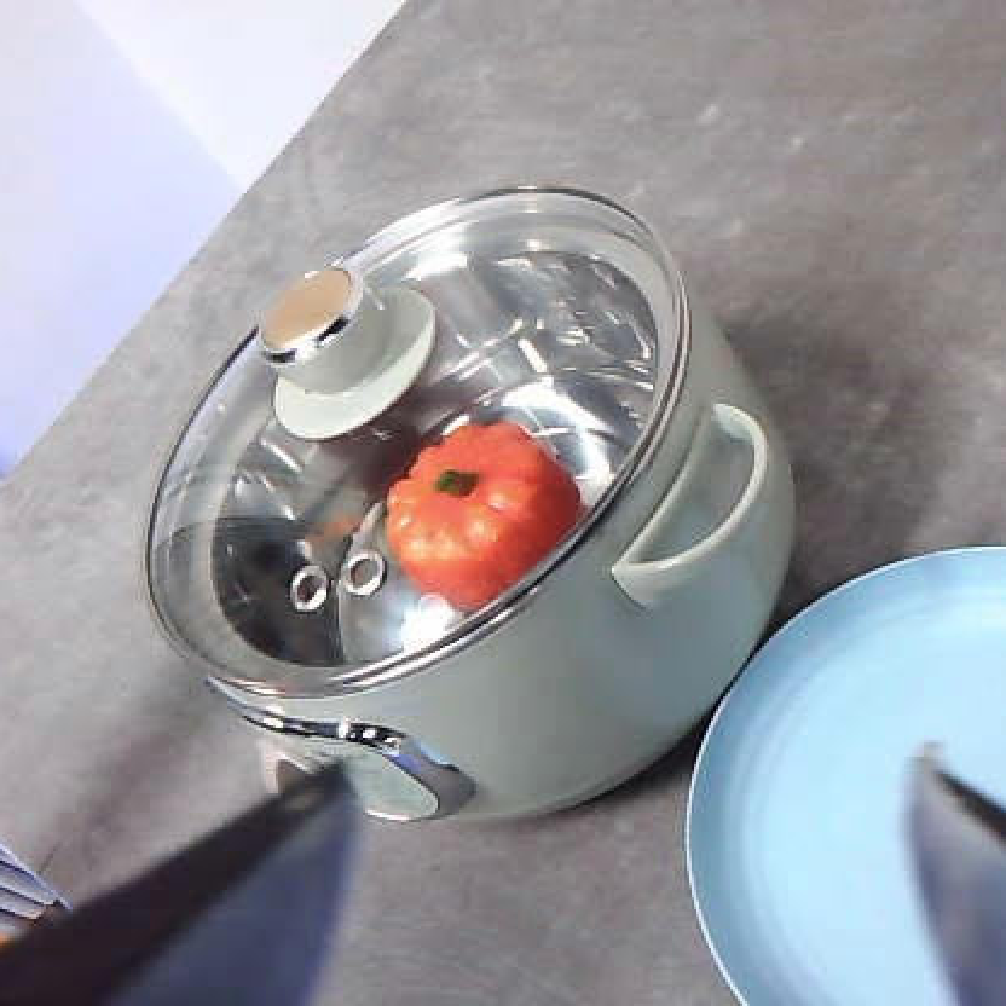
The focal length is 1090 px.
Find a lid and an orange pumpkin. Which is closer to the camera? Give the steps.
Lid: at (525, 308), depth ≈ 47.8 cm
Orange pumpkin: at (487, 501), depth ≈ 41.9 cm
Depths: 41.9 < 47.8
Closer: orange pumpkin
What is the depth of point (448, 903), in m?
0.458
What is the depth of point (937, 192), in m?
0.553
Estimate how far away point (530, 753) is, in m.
0.391
